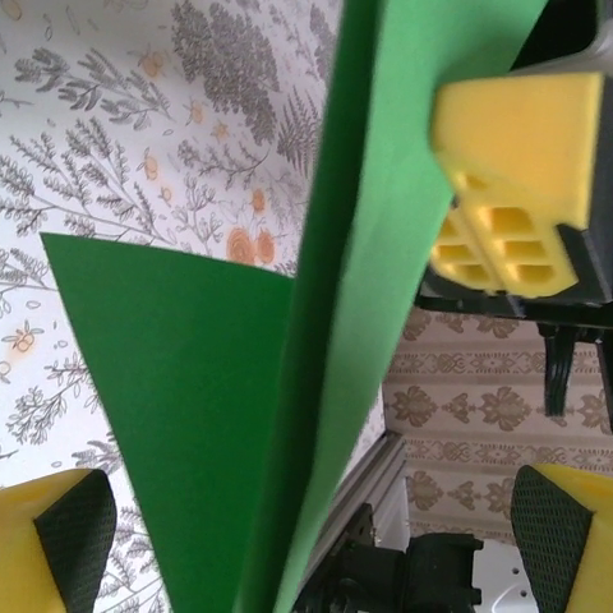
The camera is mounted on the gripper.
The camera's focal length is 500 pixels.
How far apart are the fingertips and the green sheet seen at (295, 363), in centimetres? 3 cm
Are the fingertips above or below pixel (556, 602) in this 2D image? above
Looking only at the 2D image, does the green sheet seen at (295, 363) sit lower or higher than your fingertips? higher
